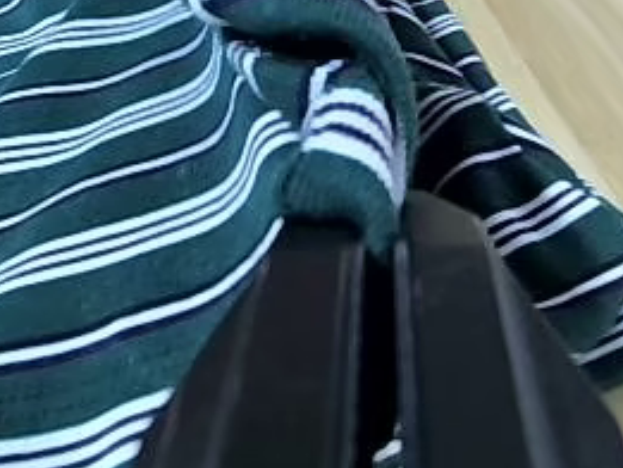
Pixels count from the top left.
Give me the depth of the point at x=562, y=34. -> ~0.209 meters
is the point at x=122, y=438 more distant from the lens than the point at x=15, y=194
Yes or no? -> no
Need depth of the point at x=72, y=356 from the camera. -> ~0.154 meters
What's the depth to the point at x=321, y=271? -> ~0.075 meters
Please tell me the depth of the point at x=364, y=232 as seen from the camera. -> ~0.081 meters
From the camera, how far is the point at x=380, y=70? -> ~0.101 meters
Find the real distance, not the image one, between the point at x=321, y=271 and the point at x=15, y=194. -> ~0.137 meters
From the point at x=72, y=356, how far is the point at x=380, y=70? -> ~0.091 meters
